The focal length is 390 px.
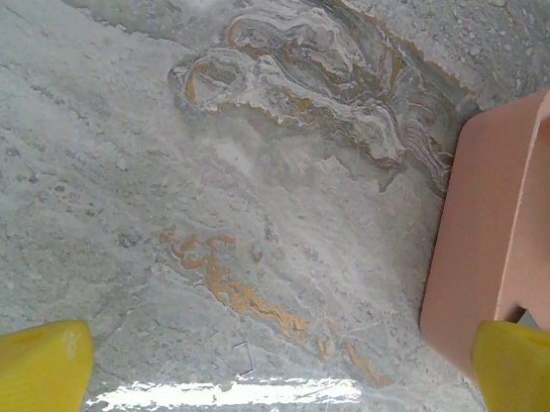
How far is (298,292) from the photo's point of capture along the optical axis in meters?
0.161

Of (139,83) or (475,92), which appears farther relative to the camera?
(475,92)

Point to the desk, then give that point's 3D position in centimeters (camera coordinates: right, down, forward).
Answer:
[153,156], at (-4.3, -1.7, 13.8)

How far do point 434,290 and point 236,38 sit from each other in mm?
137

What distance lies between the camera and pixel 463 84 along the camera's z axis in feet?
0.609

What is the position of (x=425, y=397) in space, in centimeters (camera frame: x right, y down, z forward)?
(7.3, 9.3, 18.8)

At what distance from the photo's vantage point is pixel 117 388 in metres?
0.138

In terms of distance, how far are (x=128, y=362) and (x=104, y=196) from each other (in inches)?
2.35

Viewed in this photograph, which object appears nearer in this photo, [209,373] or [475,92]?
[209,373]

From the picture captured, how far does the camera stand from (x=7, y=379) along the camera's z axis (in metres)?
0.067

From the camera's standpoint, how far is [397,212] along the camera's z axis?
0.578 feet

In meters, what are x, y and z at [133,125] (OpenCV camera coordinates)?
(-0.049, -0.028, 0.135)

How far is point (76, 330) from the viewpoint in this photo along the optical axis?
88mm

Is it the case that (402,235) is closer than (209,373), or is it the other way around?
(209,373)

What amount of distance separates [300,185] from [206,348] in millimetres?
73

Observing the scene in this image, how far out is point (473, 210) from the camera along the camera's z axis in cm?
16.2

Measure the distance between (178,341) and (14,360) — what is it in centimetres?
7.8

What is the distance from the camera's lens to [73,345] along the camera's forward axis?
0.088m
